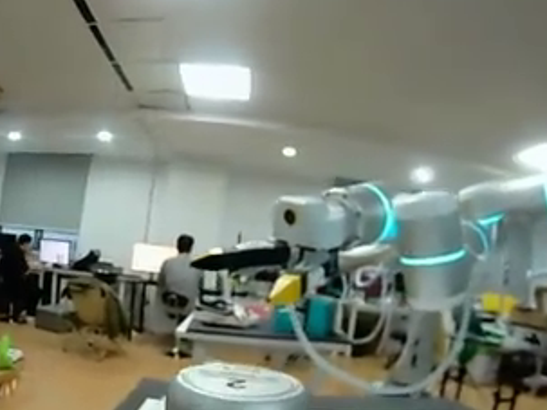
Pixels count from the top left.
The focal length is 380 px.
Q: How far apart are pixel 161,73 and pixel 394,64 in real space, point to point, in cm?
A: Approximately 195.1 cm
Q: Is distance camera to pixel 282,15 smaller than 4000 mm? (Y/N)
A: Y
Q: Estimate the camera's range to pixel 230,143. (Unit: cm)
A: Approximately 462.6 cm
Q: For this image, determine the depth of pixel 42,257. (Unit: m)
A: Approximately 4.624 m
